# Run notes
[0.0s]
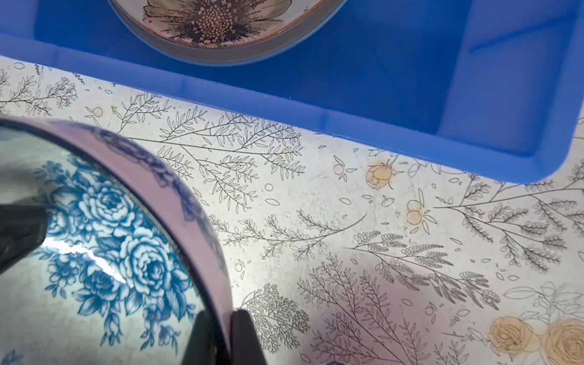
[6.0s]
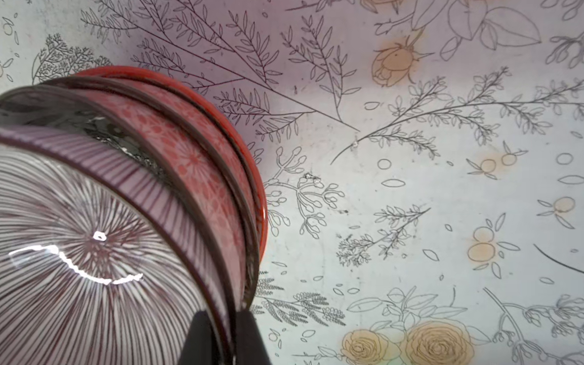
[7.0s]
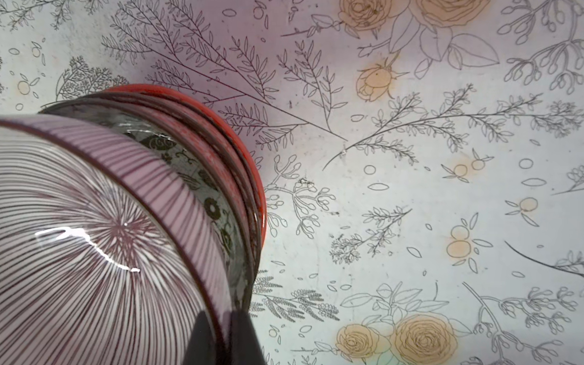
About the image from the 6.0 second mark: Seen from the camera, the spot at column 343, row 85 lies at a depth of 0.175 m.
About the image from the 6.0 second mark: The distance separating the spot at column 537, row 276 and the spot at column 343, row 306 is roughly 0.101 m.
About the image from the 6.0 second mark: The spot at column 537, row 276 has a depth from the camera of 0.217 m.
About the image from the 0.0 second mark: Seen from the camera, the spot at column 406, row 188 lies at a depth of 0.282 m.
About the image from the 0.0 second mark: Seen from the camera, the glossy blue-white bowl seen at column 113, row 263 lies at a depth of 0.136 m.
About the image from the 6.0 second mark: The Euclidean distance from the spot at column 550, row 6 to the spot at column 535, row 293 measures 0.139 m.
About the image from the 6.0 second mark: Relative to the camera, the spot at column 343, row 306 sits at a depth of 0.229 m.
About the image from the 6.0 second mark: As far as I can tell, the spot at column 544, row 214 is 0.202 m from the camera.
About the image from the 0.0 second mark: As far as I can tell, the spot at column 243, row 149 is 0.272 m from the camera.
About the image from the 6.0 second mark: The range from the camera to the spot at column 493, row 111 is 0.181 m.
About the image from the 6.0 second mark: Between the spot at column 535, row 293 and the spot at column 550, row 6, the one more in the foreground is the spot at column 550, row 6.
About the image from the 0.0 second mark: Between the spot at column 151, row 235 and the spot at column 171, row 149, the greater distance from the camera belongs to the spot at column 171, row 149.
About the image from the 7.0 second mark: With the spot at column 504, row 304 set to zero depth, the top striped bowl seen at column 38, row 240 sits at -0.125 m.
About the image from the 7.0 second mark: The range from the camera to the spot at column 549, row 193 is 0.220 m.
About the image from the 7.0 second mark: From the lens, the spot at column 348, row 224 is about 0.228 m away.
